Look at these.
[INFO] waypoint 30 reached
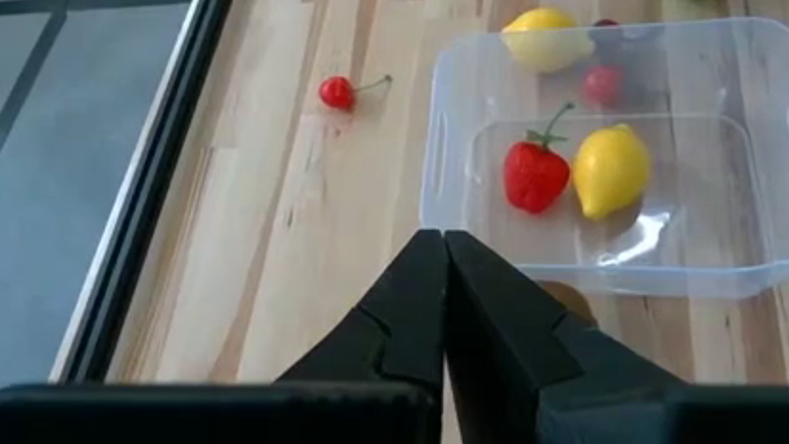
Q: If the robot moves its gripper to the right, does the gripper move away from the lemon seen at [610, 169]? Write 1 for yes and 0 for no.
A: 0
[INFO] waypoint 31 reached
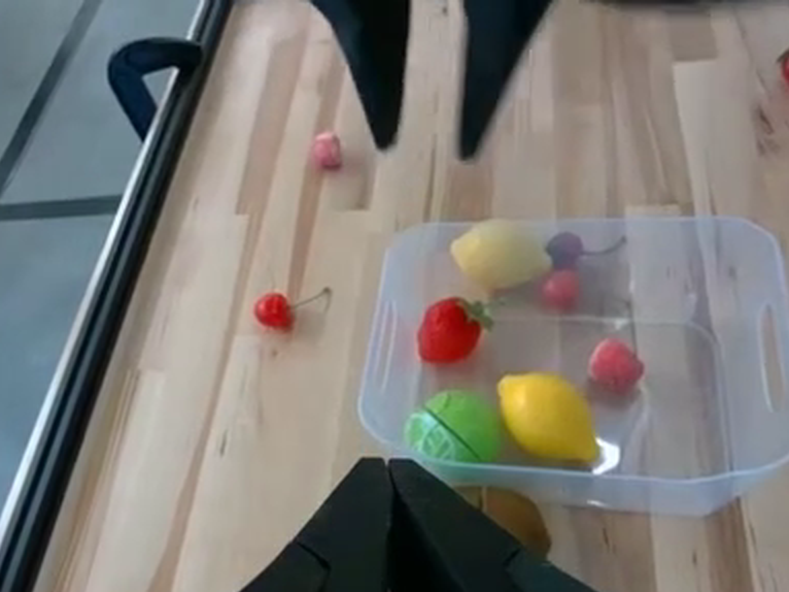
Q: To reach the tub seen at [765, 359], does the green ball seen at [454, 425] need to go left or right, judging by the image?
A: right
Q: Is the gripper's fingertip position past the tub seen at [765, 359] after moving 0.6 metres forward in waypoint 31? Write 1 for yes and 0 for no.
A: 1
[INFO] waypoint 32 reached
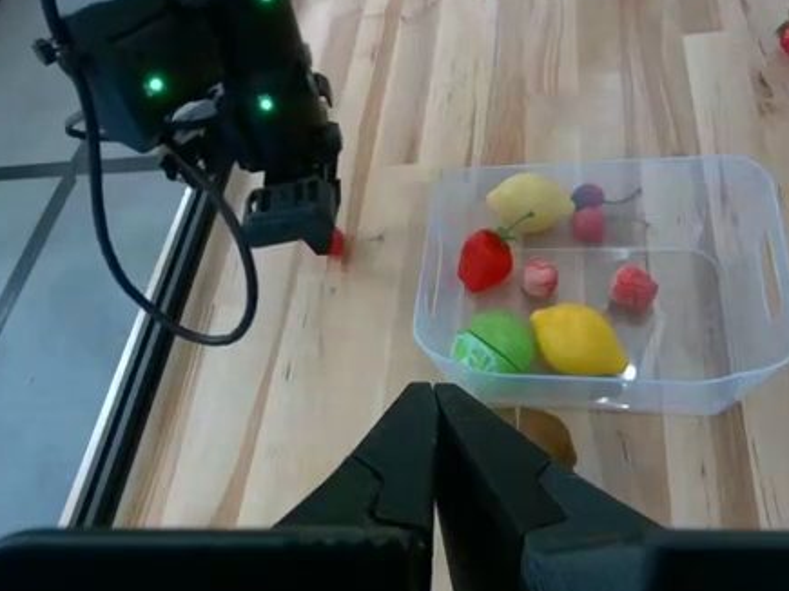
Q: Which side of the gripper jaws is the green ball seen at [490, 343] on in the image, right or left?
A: right
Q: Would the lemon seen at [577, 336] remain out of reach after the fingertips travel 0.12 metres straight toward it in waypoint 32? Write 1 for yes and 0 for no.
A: 1
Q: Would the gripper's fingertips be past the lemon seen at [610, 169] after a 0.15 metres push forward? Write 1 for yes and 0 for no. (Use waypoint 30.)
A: 0
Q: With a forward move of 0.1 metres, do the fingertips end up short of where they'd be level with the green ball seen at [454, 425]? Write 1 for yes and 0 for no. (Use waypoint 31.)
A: 1
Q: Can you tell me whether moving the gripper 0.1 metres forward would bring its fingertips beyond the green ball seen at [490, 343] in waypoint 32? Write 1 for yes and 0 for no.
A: 0
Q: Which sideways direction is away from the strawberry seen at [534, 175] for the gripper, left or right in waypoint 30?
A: left
